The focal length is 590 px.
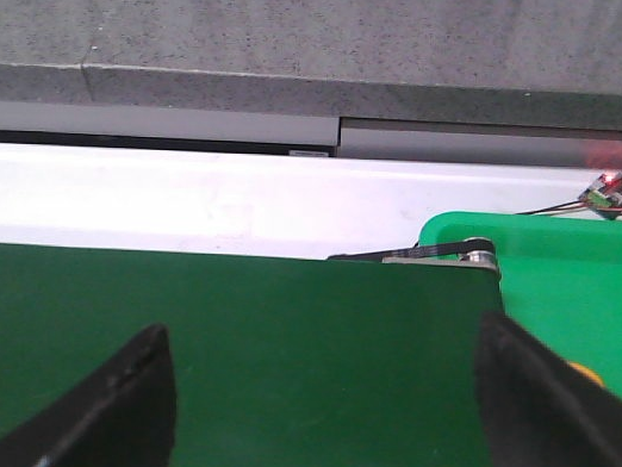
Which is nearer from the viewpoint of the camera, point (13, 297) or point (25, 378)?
point (25, 378)

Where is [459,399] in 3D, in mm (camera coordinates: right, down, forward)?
(83, 93, 335)

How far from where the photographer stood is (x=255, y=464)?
310mm

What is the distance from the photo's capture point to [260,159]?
56.2 centimetres

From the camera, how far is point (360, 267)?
15.41 inches

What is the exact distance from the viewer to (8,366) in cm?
34.3

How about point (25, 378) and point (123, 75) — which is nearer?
point (25, 378)

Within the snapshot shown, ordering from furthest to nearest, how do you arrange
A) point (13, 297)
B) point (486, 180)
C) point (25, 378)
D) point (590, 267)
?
point (486, 180), point (590, 267), point (13, 297), point (25, 378)

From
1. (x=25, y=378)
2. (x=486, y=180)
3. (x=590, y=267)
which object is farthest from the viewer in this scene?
(x=486, y=180)

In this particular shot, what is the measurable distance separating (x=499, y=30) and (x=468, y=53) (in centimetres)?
5.5

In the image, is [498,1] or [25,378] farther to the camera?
[498,1]

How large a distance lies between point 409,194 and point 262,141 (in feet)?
0.491

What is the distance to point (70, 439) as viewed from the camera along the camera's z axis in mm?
76

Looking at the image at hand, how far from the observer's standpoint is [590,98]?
0.489 metres

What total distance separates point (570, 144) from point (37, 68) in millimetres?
480

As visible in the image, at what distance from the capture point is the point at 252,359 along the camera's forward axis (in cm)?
34.8

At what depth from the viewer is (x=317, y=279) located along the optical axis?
38.5 cm

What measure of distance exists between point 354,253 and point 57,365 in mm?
238

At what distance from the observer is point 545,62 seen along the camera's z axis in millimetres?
513

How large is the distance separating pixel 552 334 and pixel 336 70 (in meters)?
0.272

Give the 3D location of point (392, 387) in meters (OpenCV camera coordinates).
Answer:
(0.046, 0.087, 0.339)

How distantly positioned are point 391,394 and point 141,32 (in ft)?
1.271

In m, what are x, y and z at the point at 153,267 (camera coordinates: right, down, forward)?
(-0.103, 0.022, 0.387)
